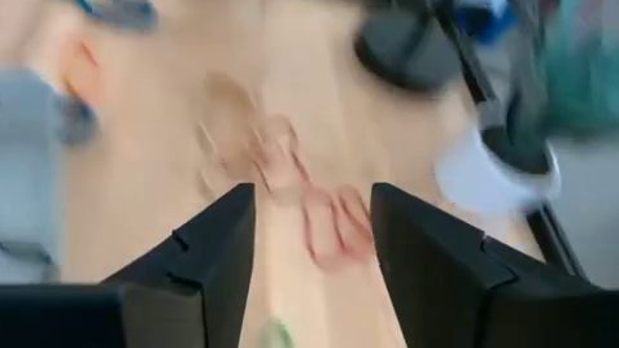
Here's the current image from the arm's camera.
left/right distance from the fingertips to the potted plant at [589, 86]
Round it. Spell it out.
right twenty-five centimetres
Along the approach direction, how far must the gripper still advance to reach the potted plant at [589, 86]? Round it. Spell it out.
twenty-three centimetres
